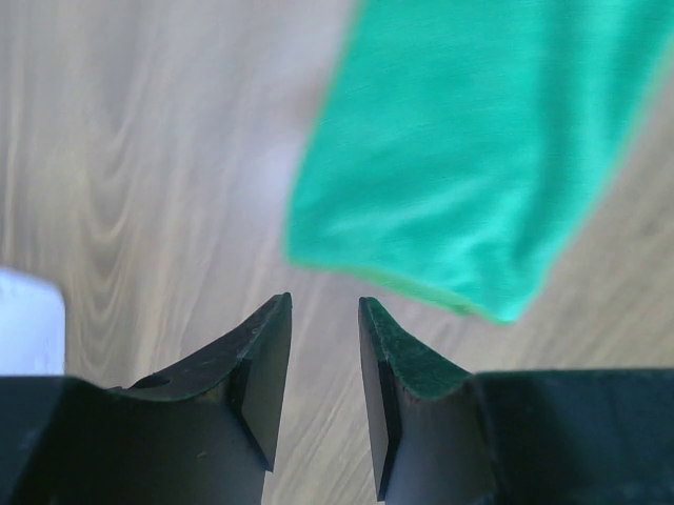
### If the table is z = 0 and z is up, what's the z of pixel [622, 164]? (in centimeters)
0.0 centimetres.

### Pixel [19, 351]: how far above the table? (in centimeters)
2.5 centimetres.

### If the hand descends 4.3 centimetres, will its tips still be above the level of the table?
Yes.

